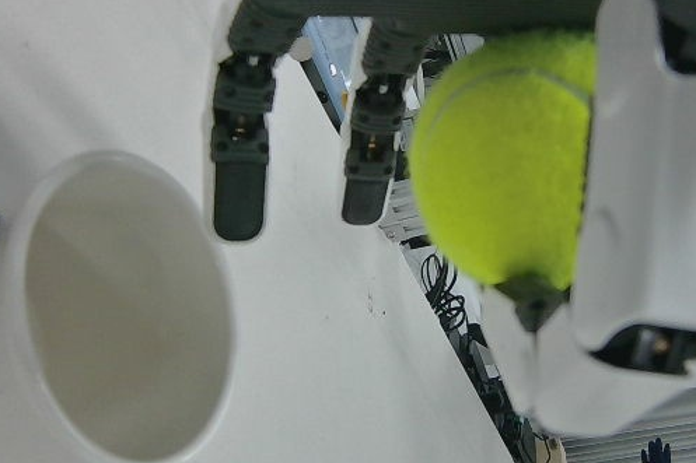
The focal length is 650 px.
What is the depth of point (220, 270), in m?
0.232
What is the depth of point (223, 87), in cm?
18.3
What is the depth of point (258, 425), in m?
0.382
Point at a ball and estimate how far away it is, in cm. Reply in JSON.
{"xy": [497, 150], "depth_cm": 11.5}
